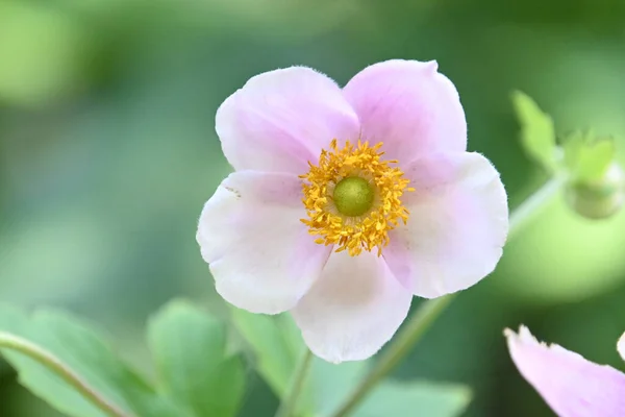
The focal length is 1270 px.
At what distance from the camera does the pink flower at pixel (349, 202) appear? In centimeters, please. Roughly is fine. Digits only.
22
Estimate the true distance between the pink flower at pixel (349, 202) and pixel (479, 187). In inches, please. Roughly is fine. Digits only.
1
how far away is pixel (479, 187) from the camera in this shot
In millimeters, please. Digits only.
206
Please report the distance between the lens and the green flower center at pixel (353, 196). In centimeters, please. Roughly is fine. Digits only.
22
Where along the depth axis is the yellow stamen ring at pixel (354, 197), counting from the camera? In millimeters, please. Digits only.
223
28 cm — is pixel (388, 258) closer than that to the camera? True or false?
true
